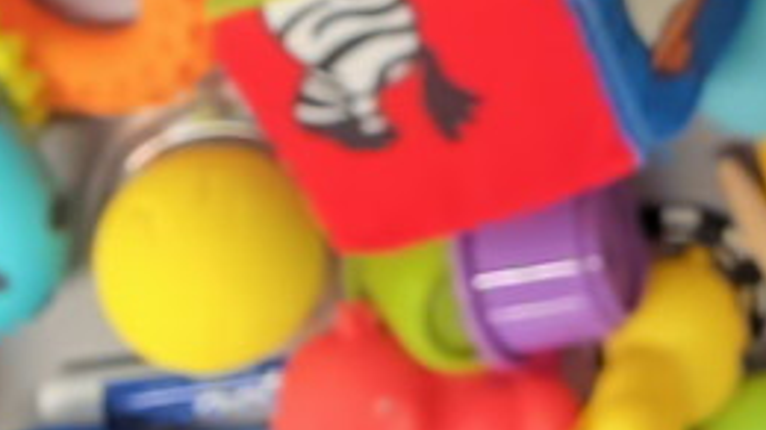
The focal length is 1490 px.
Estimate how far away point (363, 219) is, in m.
0.34
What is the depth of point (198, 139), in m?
0.42
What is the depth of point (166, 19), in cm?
39.9
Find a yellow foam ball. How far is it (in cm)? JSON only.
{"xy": [210, 248], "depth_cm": 38.9}
